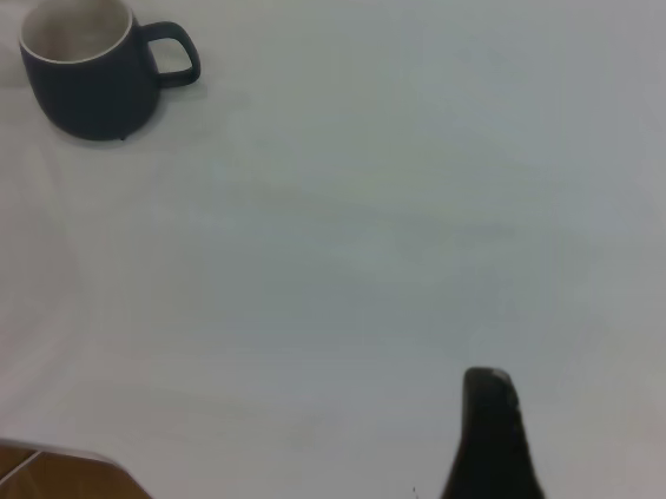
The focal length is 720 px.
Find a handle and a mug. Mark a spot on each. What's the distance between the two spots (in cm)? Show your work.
Handle: pixel (163, 30), depth: about 53.7 cm
Mug: pixel (96, 79), depth: about 50.8 cm
Gap in the image plane: about 5.8 cm
Depth gap = 53.7 - 50.8 = 2.9 cm
Straight-line distance = sqrt(gap in the image plane^2 + depth gap^2) = sqrt(5.8^2 + 2.9^2) = 6.5 cm
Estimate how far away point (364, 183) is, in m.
0.553
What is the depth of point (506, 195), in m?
0.552
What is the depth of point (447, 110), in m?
0.594
